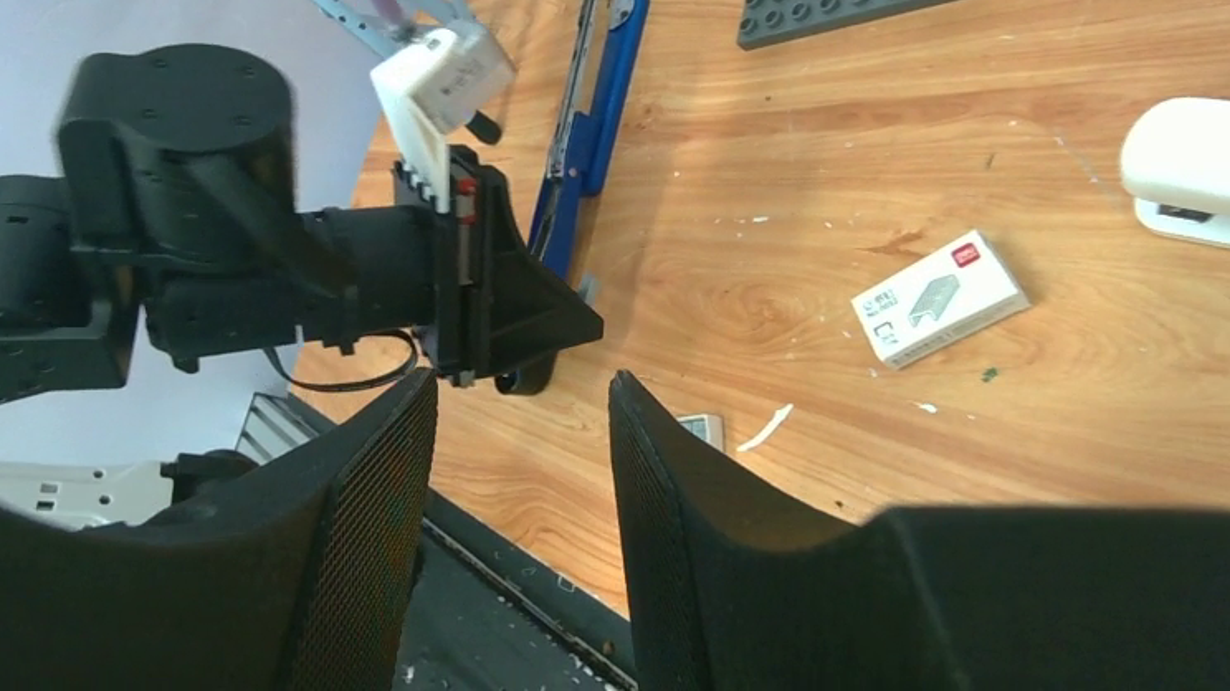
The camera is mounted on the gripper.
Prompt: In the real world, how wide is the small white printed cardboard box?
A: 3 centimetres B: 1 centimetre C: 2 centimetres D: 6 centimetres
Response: A

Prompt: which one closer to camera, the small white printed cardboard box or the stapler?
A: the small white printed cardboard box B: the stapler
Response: B

